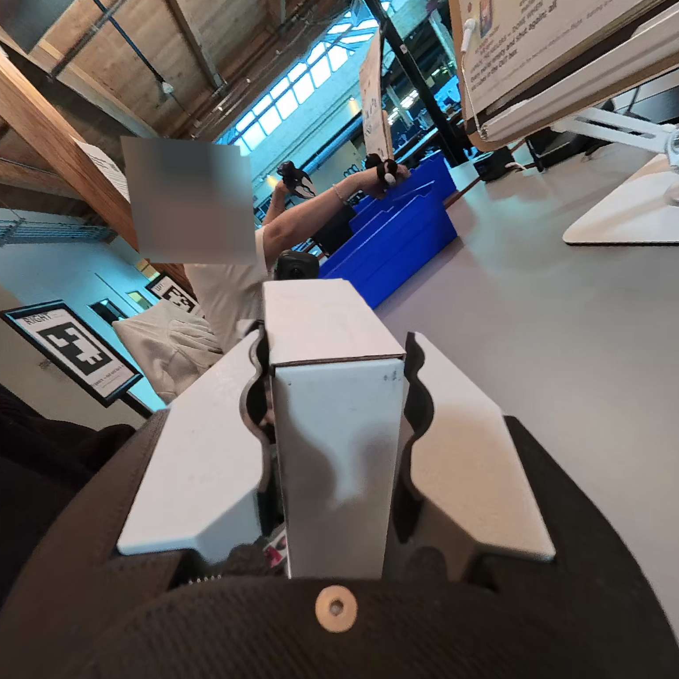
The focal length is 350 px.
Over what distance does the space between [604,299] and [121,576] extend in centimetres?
33.2

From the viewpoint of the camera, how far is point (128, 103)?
4673 millimetres

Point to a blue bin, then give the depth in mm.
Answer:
[392, 234], 617 mm

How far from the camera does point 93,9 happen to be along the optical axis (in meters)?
3.37

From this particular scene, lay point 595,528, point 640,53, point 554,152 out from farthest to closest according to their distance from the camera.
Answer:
point 554,152 → point 640,53 → point 595,528

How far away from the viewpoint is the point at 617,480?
16.9cm

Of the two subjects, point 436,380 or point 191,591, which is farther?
point 436,380

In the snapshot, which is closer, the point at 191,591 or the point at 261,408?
the point at 191,591

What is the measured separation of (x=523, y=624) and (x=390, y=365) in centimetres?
9.0

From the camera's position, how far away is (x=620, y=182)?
1.336 ft

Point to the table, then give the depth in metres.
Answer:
(580, 376), 0.233 metres

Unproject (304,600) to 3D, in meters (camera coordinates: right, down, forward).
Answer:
(-0.005, 0.038, 0.048)

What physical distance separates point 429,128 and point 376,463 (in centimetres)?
584.9

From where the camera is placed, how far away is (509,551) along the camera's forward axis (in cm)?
5.9

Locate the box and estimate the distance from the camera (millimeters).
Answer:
(335,444), 138 millimeters

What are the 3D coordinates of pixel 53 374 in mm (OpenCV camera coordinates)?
(-2812, 361, 3467)

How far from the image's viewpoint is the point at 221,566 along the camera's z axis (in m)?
0.06

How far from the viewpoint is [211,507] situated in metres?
0.07

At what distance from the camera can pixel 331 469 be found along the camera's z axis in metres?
0.14

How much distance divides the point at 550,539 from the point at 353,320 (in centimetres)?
11.3
